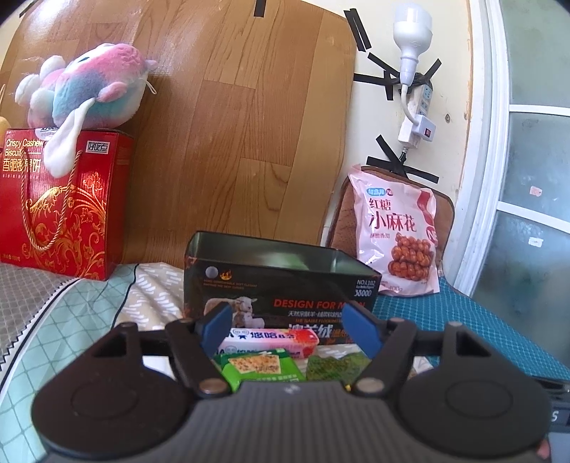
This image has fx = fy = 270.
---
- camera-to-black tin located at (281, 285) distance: 241 mm
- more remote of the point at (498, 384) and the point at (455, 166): The point at (455, 166)
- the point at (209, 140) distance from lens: 384 mm
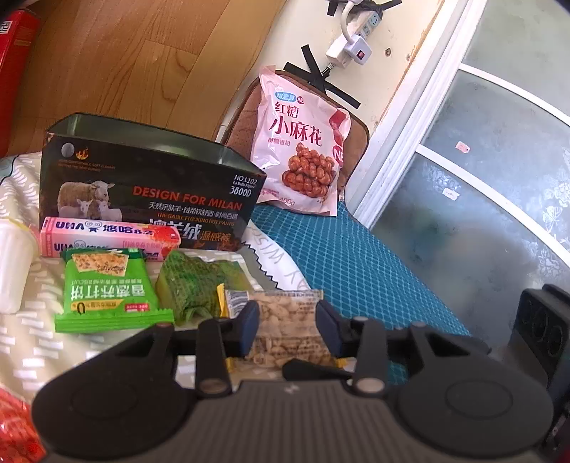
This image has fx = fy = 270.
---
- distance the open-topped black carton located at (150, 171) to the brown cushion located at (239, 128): 288 mm
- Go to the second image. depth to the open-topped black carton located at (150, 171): 176 mm
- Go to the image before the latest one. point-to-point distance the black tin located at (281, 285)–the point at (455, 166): 625 mm
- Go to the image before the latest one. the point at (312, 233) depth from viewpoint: 508 mm
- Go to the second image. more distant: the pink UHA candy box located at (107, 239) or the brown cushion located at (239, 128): The brown cushion
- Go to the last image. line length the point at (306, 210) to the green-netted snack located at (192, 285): 301 mm
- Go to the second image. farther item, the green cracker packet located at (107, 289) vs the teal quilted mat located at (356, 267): The teal quilted mat
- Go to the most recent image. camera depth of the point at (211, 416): 47 mm
